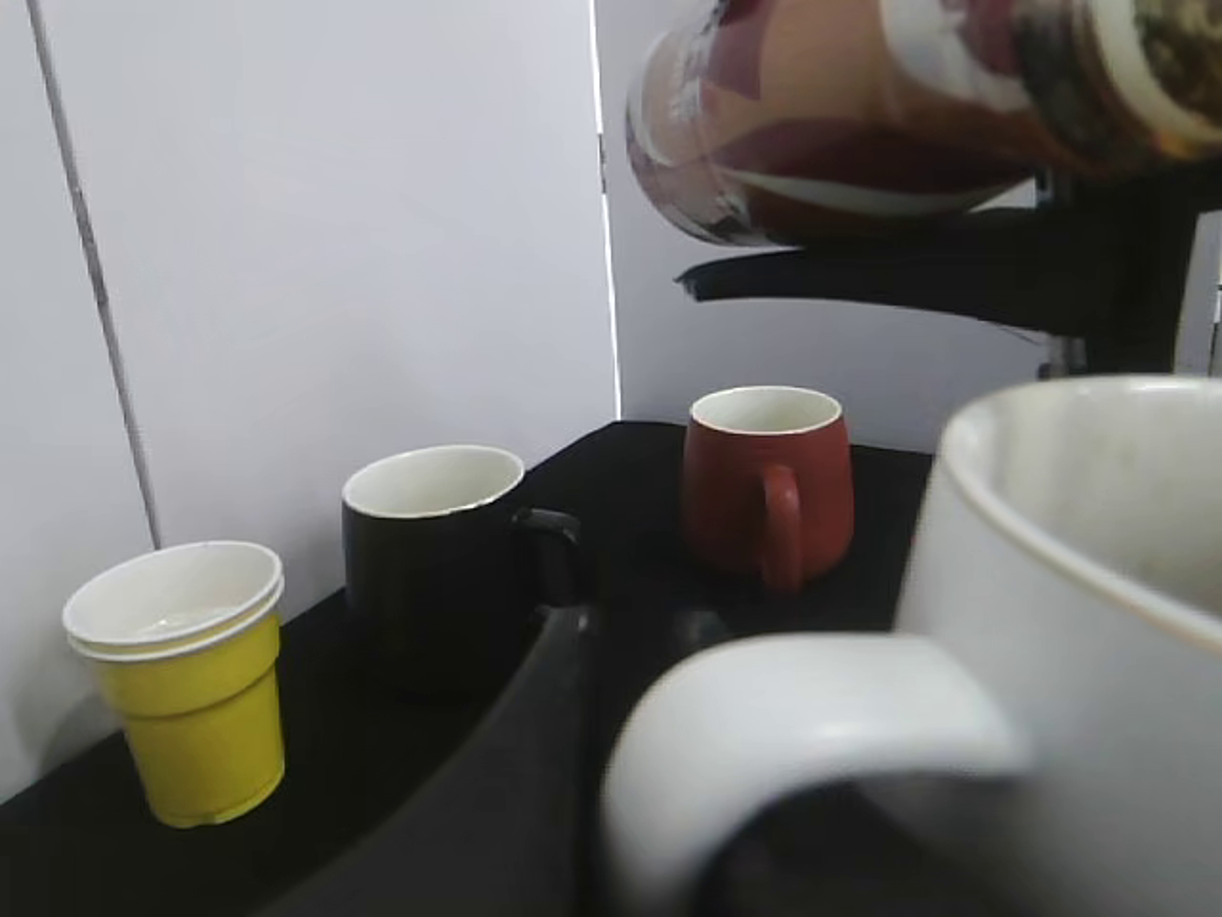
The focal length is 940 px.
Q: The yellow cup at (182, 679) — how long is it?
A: roughly 10.4 centimetres
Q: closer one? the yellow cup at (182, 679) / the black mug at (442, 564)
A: the yellow cup
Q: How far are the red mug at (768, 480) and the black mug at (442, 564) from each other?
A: roughly 17.1 centimetres
